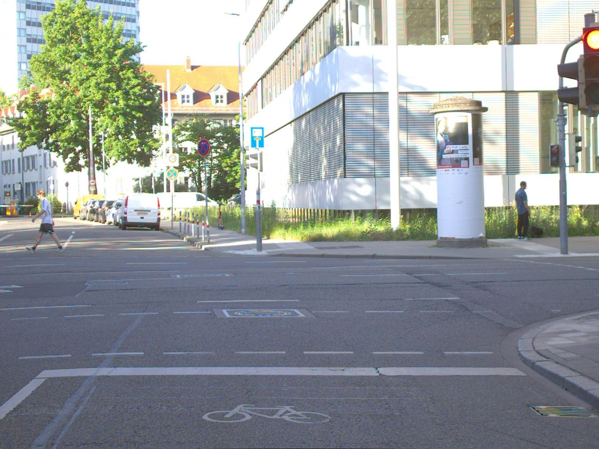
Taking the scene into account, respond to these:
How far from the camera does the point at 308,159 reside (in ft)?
203

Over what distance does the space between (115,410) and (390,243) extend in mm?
29656

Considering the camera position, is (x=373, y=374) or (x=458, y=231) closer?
(x=373, y=374)

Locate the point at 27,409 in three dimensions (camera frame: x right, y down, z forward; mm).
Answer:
(-2023, 1367, 9533)

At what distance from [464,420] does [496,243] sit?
2752 centimetres

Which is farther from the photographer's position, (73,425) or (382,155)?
(382,155)

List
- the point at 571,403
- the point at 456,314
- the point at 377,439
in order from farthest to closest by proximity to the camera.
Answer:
the point at 456,314 → the point at 571,403 → the point at 377,439

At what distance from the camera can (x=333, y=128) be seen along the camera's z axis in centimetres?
5310

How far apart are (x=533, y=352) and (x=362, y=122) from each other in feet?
112

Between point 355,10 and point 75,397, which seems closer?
point 75,397

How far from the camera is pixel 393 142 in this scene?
47.2 m

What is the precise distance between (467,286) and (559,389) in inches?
420

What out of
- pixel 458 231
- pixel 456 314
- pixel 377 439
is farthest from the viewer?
pixel 458 231

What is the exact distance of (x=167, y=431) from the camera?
8.59 metres

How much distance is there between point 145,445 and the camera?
26.6 ft

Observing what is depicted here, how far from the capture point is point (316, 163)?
5899 centimetres

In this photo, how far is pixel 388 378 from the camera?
1129cm

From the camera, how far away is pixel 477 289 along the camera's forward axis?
20.6 m

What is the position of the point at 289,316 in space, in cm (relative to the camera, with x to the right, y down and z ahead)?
(-12, 116, 1627)

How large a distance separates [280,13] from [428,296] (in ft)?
192

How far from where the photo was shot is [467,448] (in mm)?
8175

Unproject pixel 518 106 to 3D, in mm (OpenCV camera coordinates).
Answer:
(8134, -4360, 47656)

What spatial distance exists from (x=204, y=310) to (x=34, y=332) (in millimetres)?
2874
